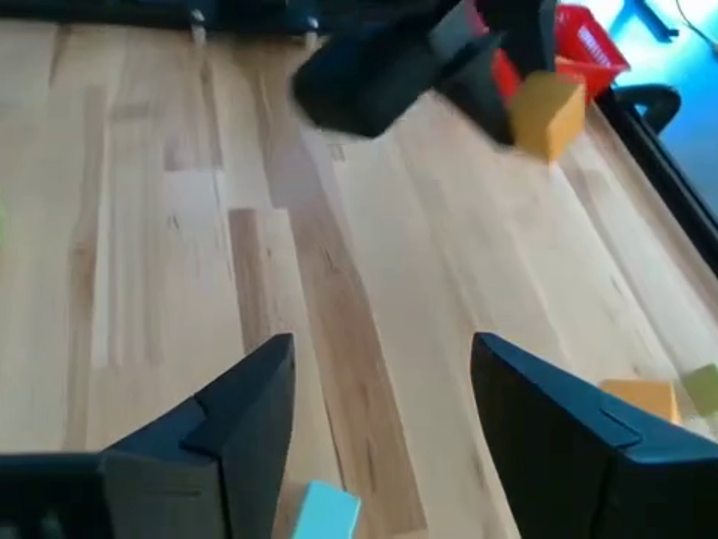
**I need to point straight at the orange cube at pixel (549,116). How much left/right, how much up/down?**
right 3.2 inches and up 1.8 inches

